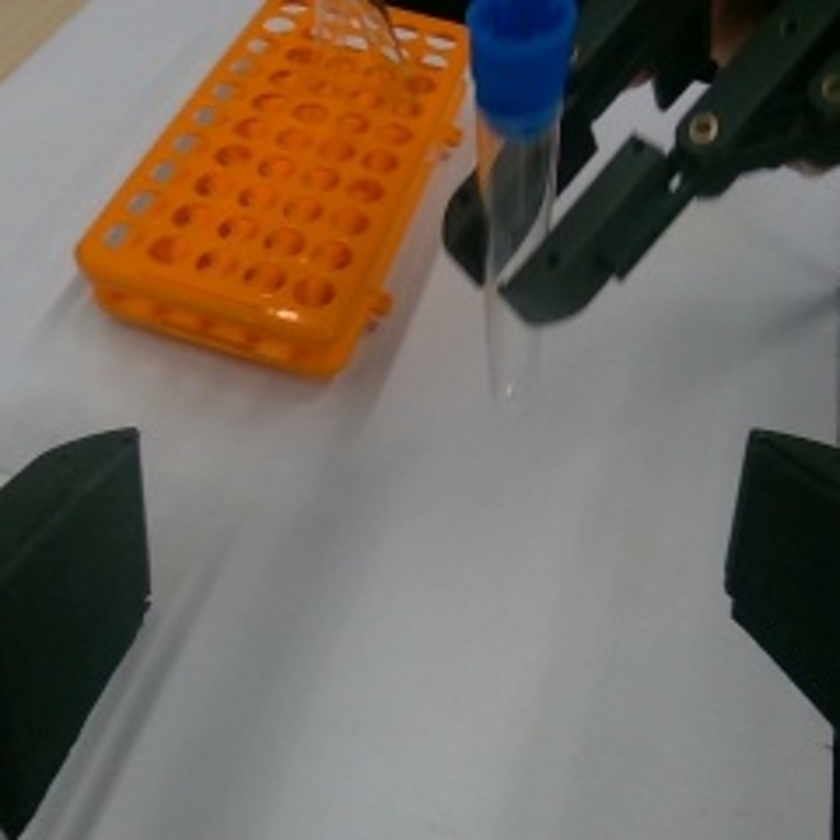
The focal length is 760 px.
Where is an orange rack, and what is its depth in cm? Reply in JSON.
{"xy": [239, 243], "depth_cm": 33.3}
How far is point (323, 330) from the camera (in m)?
0.311
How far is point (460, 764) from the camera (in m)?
0.271
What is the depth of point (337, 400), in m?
0.350
